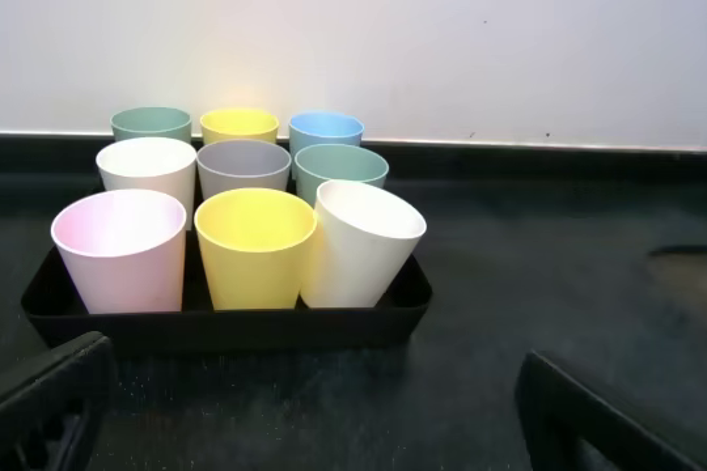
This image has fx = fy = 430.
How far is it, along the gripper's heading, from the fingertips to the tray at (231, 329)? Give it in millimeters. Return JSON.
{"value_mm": 138}
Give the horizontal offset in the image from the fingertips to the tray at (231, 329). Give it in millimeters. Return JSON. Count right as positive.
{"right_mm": -48}
